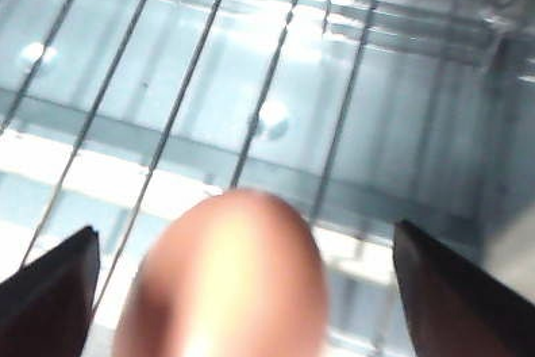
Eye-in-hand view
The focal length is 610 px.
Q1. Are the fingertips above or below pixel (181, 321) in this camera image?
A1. The fingertips appear above pixel (181, 321) in the camera image.

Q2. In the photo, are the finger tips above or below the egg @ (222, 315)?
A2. In the photo, the finger tips are above the egg @ (222, 315).

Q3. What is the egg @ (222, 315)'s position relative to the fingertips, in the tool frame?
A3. The fingertips need to go 0.2 inches to the left, 0.2 inches down and 0.6 inches back.

